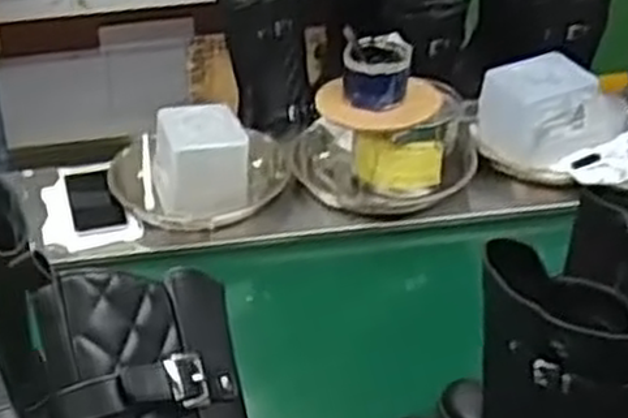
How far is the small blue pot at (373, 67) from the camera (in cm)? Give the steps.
Edge pixels: (377, 34), (377, 112)
Real size ≈ 10.3 cm
Size in the image = 112 − 34 = 78 px
Focal length ≈ 930 px
Distance from the camera = focal length × real size / size in the image = 930 × 10.3 / 78 = 122.8 cm
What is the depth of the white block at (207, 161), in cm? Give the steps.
Edge pixels: (201, 104), (201, 220)
Real size ≈ 15.7 cm
Size in the image = 220 − 104 = 116 px
Distance from the camera = focal length × real size / size in the image = 930 × 15.7 / 116 = 125.9 cm
